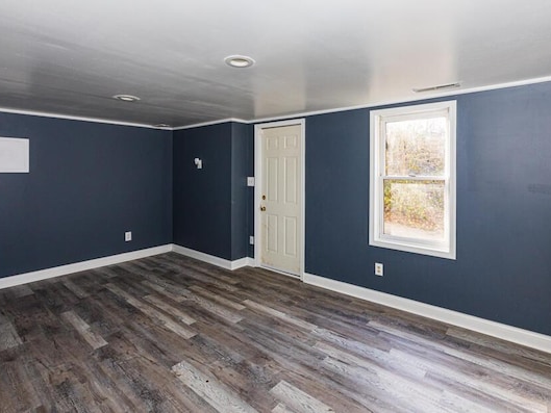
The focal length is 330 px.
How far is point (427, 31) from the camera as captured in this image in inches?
71.7

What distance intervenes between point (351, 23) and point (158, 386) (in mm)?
2537

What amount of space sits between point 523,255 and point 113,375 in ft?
11.1

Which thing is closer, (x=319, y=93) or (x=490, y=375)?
(x=490, y=375)

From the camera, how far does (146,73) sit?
256cm

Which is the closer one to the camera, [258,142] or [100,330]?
[100,330]

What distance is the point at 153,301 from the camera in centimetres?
371

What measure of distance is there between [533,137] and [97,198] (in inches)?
210

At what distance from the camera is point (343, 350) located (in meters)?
2.72

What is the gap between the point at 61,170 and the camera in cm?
458

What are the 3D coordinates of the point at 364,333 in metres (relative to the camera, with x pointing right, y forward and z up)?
(0.80, 3.00, -1.15)

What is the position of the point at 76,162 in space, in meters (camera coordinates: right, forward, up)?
(-2.85, 4.72, 0.63)

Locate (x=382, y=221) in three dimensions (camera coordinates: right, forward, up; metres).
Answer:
(1.19, 3.69, -0.16)

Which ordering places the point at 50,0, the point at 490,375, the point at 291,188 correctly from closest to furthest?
the point at 50,0 → the point at 490,375 → the point at 291,188

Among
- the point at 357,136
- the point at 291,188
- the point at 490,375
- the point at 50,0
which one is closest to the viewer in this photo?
the point at 50,0

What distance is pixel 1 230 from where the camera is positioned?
410 cm

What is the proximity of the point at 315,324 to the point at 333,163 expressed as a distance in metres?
1.88

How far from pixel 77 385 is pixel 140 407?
539 millimetres

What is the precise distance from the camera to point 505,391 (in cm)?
223

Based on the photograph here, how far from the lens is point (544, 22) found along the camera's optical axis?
5.58 ft

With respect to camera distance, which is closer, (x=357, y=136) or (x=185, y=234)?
(x=357, y=136)

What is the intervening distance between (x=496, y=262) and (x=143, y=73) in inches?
133

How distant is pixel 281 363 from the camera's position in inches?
99.6
